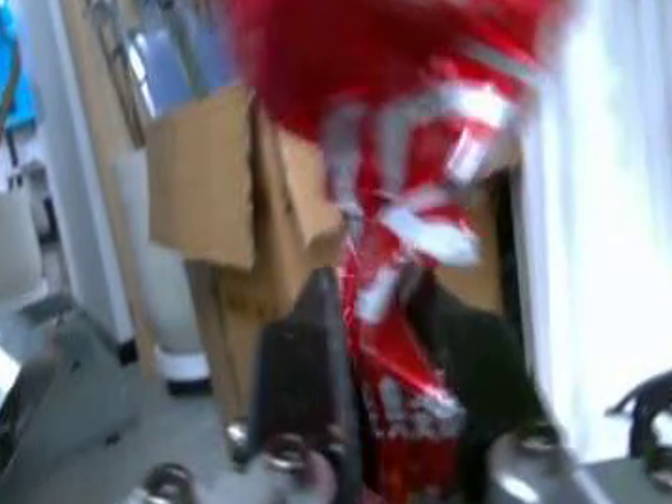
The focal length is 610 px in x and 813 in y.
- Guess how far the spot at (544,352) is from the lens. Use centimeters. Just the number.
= 82.2
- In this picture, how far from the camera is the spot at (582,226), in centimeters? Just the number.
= 75.1
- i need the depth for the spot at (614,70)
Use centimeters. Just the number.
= 71.3
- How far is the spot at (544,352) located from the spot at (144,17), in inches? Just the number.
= 35.3
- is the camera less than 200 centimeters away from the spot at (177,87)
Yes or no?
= yes
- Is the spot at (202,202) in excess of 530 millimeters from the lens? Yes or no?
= yes
